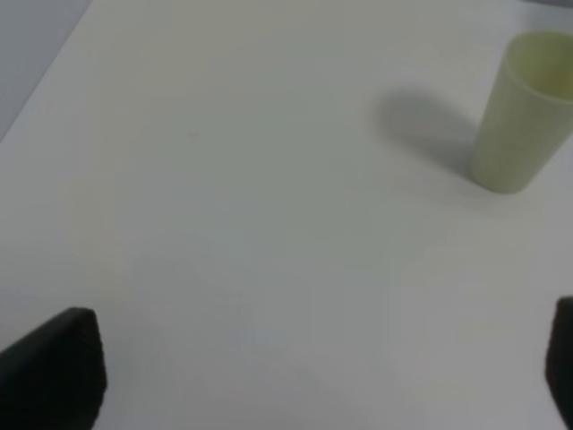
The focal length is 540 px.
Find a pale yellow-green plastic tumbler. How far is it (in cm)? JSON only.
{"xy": [519, 117], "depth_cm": 38.3}
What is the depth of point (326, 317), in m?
0.377
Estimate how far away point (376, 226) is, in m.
0.431
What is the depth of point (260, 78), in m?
0.549
